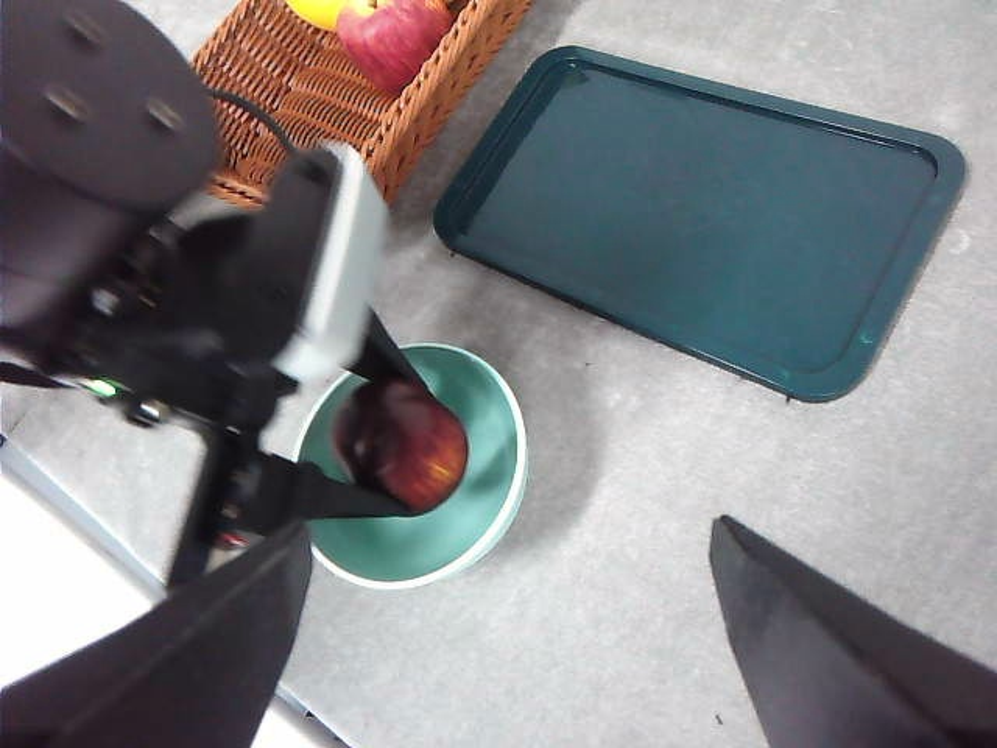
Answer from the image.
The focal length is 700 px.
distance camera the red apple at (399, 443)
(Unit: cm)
roughly 28.6 cm
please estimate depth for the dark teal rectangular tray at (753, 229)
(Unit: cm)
roughly 38.7 cm
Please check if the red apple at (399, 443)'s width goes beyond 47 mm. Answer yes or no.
yes
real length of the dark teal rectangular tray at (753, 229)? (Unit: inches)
roughly 10.5 in
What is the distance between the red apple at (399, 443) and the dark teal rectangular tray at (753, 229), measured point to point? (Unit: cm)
roughly 23.1 cm
